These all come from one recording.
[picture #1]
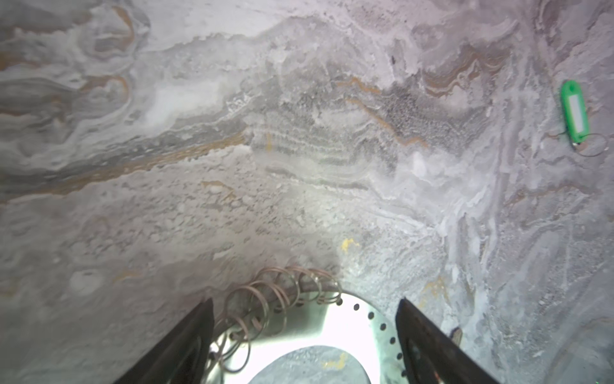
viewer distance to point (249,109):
107 mm.
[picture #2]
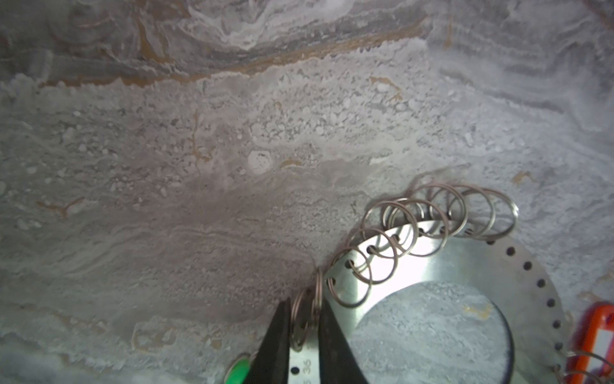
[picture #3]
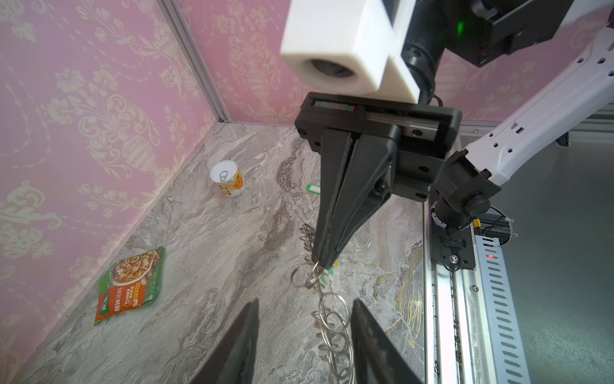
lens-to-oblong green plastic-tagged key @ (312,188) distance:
563 mm.
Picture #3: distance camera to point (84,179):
496 mm.
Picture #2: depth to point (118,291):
101 mm.
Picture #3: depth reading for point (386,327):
362 mm.
